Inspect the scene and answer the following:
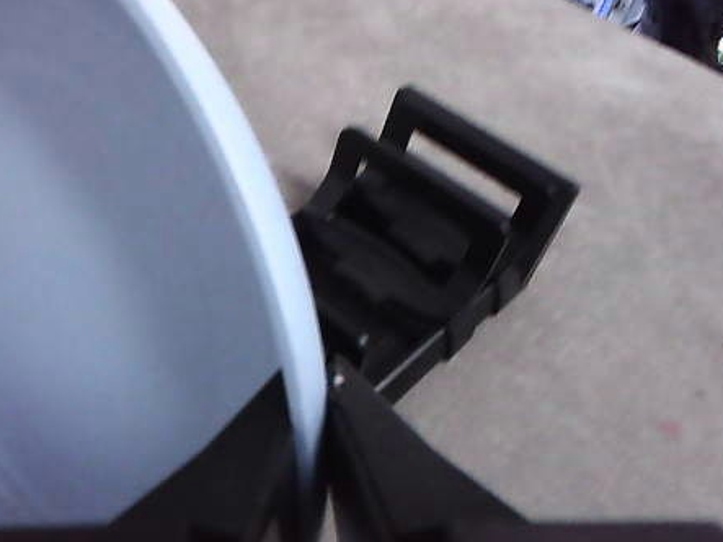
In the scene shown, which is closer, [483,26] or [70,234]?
[70,234]

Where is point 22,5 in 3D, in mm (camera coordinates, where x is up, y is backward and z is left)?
(53, -143, 68)

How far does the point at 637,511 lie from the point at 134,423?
0.268 m

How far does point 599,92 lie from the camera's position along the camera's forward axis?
0.659 metres

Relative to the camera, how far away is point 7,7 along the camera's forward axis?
0.145 m

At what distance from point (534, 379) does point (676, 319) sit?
4.72 inches

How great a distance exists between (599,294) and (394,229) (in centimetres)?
13.7

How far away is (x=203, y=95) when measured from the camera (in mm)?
97

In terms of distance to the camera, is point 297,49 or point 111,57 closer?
point 111,57

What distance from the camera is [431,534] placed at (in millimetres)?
63

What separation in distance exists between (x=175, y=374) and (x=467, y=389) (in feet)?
0.817

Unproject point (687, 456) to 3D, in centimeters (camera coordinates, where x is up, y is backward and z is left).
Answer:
(-9.2, -38.7, -16.2)

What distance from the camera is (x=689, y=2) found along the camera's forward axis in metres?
1.305

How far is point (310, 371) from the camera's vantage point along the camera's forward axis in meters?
0.106

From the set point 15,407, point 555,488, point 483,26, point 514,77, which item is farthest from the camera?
point 483,26

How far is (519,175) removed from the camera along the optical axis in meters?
0.406

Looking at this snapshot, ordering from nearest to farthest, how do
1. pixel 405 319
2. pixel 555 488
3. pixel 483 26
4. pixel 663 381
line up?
pixel 555 488 → pixel 405 319 → pixel 663 381 → pixel 483 26

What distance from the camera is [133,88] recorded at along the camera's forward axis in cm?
13.3

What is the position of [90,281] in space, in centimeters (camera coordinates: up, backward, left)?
(-0.2, -16.5, 6.1)

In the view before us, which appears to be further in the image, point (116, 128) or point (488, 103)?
point (488, 103)

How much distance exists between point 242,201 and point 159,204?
50 millimetres

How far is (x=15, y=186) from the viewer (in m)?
0.168

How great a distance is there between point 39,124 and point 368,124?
1.313 feet
